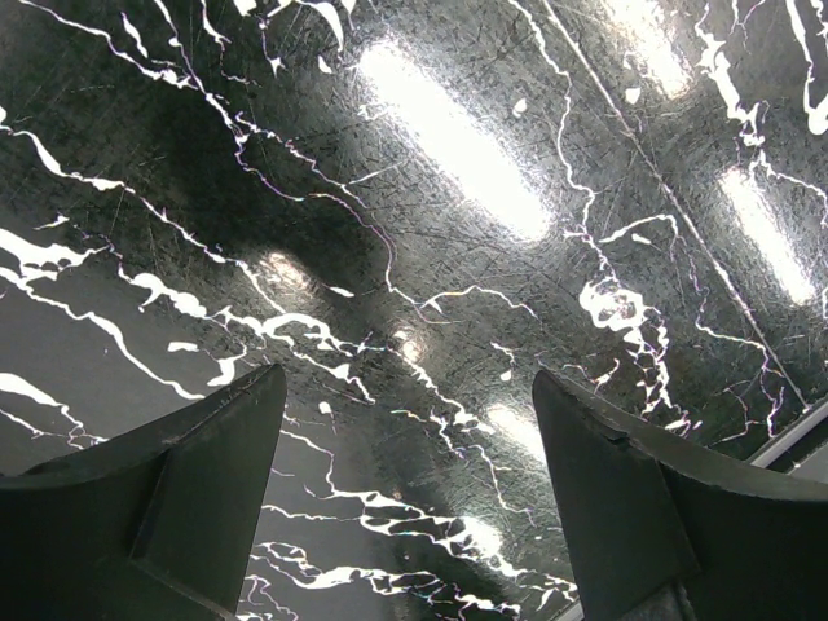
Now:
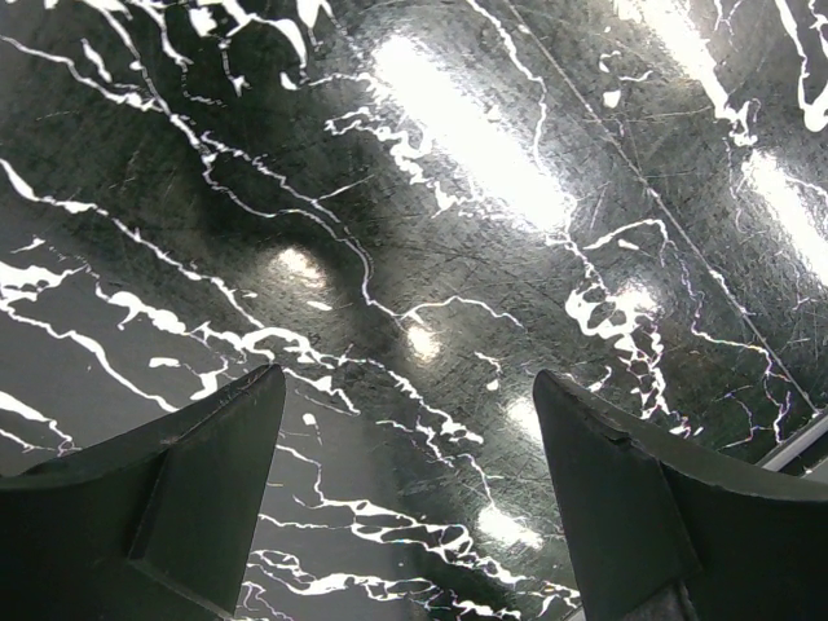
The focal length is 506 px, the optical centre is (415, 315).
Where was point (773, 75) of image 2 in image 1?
[781, 79]
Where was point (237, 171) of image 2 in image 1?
[268, 153]
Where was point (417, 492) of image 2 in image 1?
[426, 483]
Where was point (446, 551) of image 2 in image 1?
[452, 544]
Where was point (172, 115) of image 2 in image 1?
[207, 94]
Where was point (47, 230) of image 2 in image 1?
[72, 208]
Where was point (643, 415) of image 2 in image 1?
[647, 408]
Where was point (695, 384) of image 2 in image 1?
[696, 378]
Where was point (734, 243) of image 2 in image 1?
[739, 241]
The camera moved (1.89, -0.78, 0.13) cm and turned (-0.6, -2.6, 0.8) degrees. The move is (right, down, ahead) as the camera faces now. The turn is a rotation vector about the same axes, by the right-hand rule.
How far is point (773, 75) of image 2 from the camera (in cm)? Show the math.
Same point in image 1: (781, 79)
Lens distortion: small
Corrected for the turn = (781, 79) rotated by (0.6, 2.6, -0.8) degrees = (816, 59)
Parallax in x = 816 - 773 = 43 px
Pixels from centre = 816 - 415 = 401 px
Depth = (focal length · move right - pixels from centre · move ahead) / parallax = (506 · 1.89 - 401 · 0.13) / 43 = (956.34 - 52.13) / 43 = 904.21 / 43 = 21.0 cm
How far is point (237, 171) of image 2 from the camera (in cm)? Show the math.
Same point in image 1: (268, 153)
Lens distortion: small
Corrected for the turn = (268, 153) rotated by (0.6, 2.6, -0.8) degrees = (290, 151)
Parallax in x = 290 - 237 = 53 px
Pixels from centre = 290 - 415 = -125 px
Depth = (focal length · move right - pixels from centre · move ahead) / parallax = (506 · 1.89 - (-125) · 0.13) / 53 = (956.34 - (-16.25)) / 53 = 972.59 / 53 = 18.4 cm
